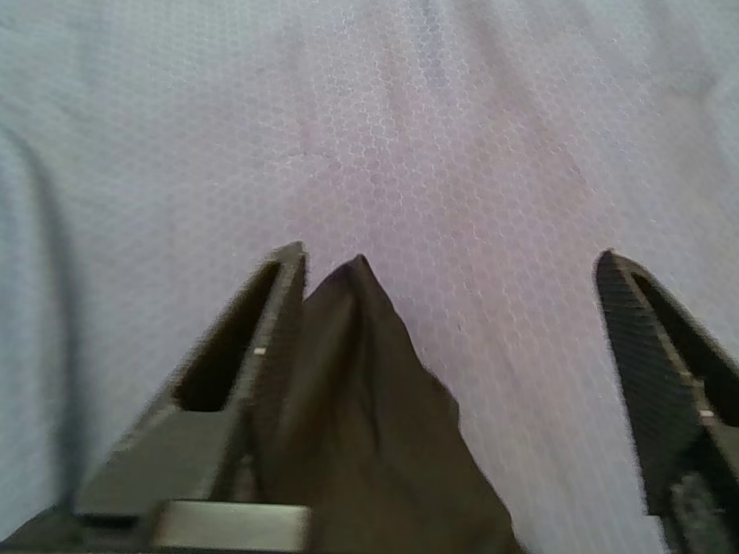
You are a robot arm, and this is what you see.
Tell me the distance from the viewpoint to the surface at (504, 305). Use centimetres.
~23.2 centimetres
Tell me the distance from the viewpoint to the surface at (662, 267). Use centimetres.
~23.6 centimetres
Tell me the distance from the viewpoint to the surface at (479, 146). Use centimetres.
~27.0 centimetres
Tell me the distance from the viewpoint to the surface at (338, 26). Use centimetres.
~30.4 centimetres
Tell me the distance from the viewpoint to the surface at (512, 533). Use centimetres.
~18.8 centimetres
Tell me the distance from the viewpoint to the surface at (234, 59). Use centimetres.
~29.7 centimetres
